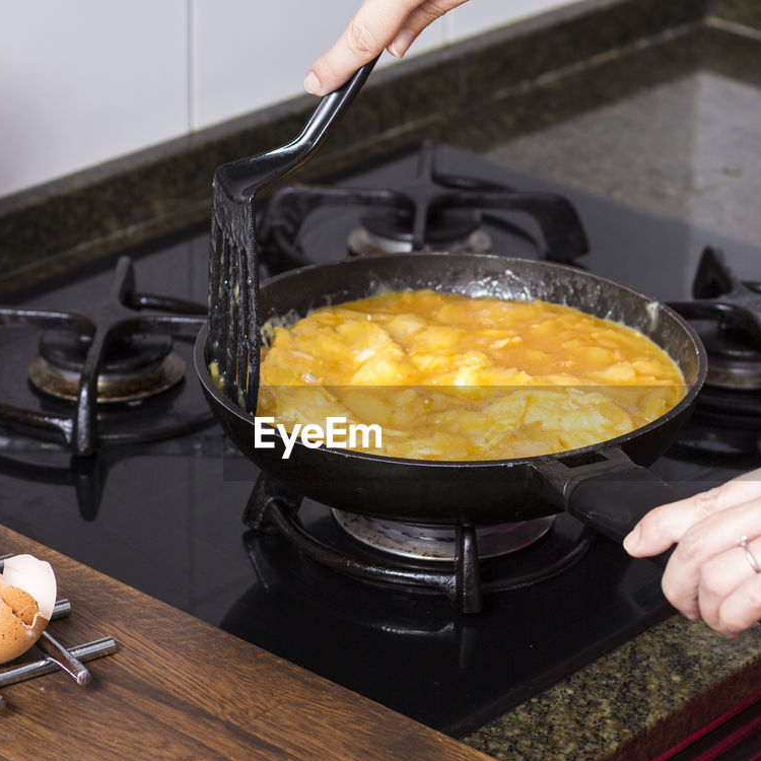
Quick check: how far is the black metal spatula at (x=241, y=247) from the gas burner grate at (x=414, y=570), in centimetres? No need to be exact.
19
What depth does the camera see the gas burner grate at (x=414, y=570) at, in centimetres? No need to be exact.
117
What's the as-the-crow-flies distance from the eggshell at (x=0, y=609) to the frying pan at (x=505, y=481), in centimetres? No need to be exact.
25
